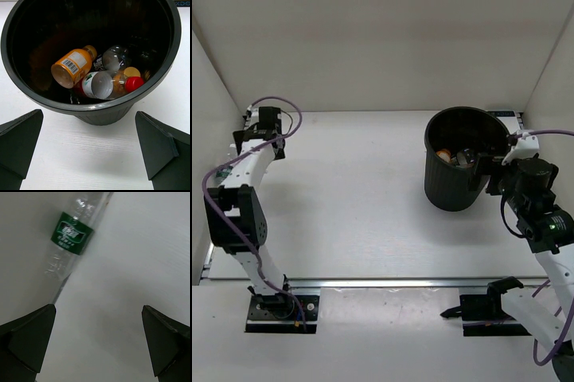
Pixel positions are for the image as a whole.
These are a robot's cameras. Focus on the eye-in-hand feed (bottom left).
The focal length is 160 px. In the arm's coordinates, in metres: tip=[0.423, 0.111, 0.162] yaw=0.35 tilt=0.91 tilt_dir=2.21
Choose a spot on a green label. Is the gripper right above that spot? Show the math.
Green label: at (68, 235)
Going straight down, the gripper lands at: (129, 298)
Gap right in the image ≈ -0.096 m
Gap up in the image ≈ 0.108 m
Image right, in the arm's axes = (cos(yaw), sin(yaw)) = (cos(0.35), sin(0.35)) = (0.939, 0.343)
Image up, in the arm's axes = (-sin(yaw), cos(yaw)) = (-0.343, 0.939)
Move = gap right × image right + gap up × image up = -0.096 × (0.939, 0.343) + 0.108 × (-0.343, 0.939) = (-0.127, 0.068) m
Target = tip + move = (0.423, 0.111) + (-0.127, 0.068) = (0.296, 0.179) m
Length of the move = √((-0.127)² + 0.068²) = 0.144 m
Lined up (within 0.02 m)? 0.144 ≥ 0.02, so no
